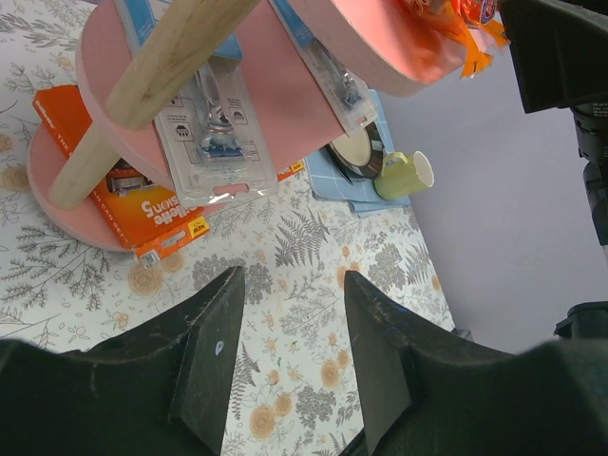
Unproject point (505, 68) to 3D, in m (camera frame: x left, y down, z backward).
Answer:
(-0.465, -0.361, -0.819)

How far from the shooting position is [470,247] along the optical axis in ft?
3.051

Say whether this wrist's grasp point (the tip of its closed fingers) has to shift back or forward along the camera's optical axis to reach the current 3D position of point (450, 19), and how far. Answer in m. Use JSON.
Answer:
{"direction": "forward", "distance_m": 0.037}

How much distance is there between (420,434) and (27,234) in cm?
41.1

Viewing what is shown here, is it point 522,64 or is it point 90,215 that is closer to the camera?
point 522,64

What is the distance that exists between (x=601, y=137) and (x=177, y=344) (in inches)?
14.49

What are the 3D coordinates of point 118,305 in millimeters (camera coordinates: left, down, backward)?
(192, 80, -399)

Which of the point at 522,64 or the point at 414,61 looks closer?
the point at 414,61

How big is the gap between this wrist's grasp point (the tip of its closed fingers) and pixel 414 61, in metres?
0.132

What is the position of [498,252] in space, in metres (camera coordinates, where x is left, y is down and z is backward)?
(-0.486, 0.050, -0.892)

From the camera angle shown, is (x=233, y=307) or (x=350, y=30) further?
(x=350, y=30)

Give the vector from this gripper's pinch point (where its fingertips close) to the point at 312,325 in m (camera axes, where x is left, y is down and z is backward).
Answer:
(-0.026, 0.131, -0.443)

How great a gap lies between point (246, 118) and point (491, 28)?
0.198 metres

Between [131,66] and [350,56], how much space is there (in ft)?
0.426

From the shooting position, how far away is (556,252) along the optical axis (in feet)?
2.677

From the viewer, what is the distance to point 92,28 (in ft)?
0.838

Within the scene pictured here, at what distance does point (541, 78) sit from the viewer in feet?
0.789

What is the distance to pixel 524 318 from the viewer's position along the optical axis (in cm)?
88.6

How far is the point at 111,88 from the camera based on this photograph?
251 mm

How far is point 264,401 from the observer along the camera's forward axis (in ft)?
1.615

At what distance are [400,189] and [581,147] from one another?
0.482 meters

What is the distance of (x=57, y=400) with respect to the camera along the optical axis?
0.040 m

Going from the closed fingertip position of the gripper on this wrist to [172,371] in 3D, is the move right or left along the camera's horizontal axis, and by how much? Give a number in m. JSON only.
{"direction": "left", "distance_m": 0.021}

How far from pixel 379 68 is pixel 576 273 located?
0.862 m

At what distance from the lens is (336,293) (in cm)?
65.7

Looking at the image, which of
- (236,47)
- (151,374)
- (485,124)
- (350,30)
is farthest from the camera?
(485,124)

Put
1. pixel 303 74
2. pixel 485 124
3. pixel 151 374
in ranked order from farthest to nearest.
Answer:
1. pixel 485 124
2. pixel 303 74
3. pixel 151 374
